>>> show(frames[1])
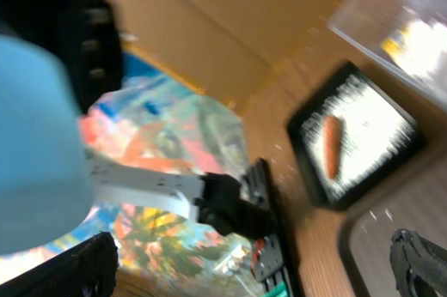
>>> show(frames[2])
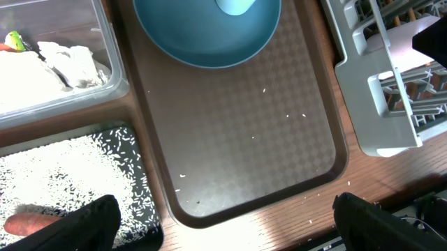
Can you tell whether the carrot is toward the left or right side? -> left
